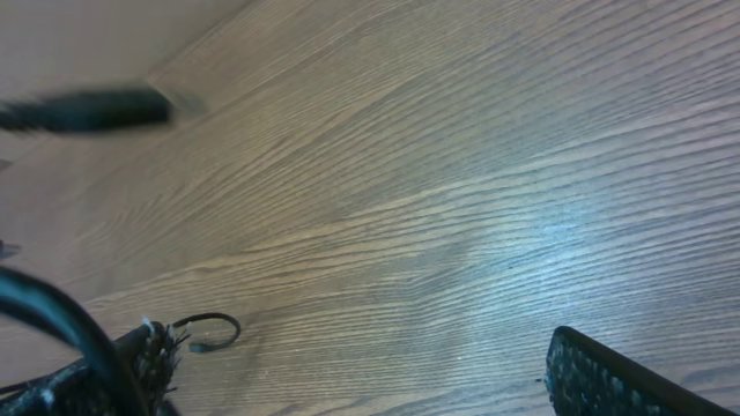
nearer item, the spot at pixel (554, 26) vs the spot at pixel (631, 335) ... The spot at pixel (631, 335).
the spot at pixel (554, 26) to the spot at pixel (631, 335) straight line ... 0.249 m.
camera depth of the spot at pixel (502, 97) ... 0.323 m.
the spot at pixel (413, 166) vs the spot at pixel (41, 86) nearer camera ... The spot at pixel (413, 166).
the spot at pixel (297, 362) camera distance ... 0.355 m.
